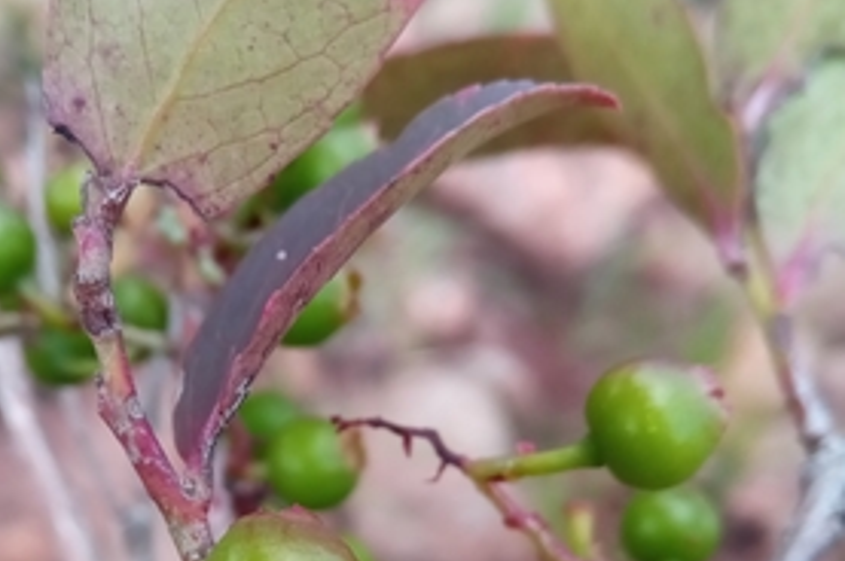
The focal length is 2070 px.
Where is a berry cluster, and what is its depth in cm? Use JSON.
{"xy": [10, 278], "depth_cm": 10.5}
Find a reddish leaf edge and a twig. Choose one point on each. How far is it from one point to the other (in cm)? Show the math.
Reddish leaf edge: at (337, 242), depth ≈ 7.9 cm
Twig: at (1, 370), depth ≈ 12.8 cm
Offset across the image ≈ 1.9 cm
Depth offset = 12.8 - 7.9 = 4.9 cm
Straight-line distance = √(offset across the image² + depth offset²) = √(1.9² + 4.9²) = 5.3 cm
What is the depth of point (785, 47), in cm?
11.0
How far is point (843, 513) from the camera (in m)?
0.099
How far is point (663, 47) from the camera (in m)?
0.103
